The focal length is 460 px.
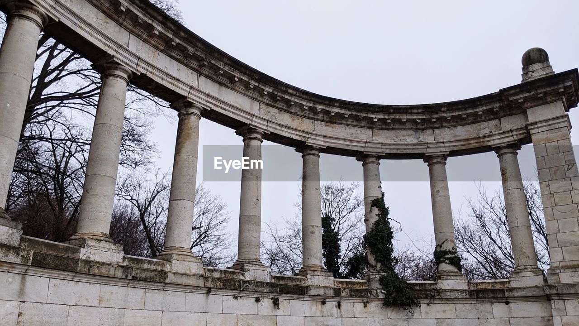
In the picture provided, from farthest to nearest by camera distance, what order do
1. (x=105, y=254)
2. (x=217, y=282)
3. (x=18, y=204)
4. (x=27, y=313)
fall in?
(x=18, y=204)
(x=217, y=282)
(x=105, y=254)
(x=27, y=313)

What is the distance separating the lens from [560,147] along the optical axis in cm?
3167

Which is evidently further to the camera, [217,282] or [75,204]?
[75,204]

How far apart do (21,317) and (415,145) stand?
2916 centimetres

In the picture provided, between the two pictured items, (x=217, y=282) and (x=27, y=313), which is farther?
(x=217, y=282)

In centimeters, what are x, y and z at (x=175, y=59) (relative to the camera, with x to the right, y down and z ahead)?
(-682, -617, 2755)

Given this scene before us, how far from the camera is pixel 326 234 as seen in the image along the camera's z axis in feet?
122

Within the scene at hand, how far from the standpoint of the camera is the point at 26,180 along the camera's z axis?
34625mm

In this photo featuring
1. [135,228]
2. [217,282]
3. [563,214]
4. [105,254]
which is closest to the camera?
[105,254]

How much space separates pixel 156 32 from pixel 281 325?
60.1 ft

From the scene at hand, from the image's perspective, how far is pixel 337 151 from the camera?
36.2 metres

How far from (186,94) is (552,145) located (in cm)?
2512

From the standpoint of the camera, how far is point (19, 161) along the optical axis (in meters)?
30.6

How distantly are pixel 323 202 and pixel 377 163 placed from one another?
2985 centimetres

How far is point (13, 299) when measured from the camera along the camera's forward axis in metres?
17.1

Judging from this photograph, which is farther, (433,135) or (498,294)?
(433,135)

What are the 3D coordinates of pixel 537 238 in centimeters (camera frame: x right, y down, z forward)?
(3256, 990, 6041)

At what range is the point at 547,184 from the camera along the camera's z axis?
31359 mm

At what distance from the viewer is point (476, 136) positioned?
35906 millimetres

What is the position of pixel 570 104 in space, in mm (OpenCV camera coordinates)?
(20620, -4304, 33750)

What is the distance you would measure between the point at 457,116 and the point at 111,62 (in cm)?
2575

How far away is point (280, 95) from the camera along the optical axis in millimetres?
32375

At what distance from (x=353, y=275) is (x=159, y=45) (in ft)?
74.8
